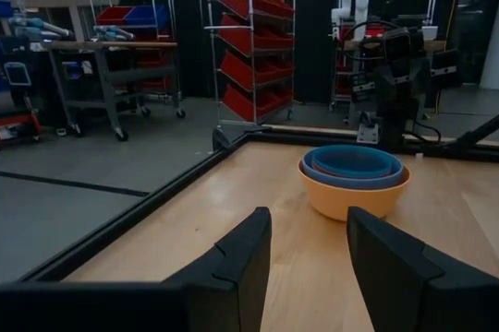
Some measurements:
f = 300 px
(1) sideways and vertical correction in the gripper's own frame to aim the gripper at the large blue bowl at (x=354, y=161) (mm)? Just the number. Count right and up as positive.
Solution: +103, -105
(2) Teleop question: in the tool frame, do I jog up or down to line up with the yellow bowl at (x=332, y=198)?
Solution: down
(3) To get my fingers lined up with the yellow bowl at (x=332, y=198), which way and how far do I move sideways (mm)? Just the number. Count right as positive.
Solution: +52
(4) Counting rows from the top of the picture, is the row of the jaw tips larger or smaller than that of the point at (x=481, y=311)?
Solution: smaller
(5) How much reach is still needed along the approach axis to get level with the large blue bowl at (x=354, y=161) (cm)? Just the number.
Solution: 37.9
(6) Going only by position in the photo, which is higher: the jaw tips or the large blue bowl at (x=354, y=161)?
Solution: the large blue bowl at (x=354, y=161)
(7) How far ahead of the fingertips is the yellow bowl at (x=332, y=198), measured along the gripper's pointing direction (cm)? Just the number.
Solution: 27.4
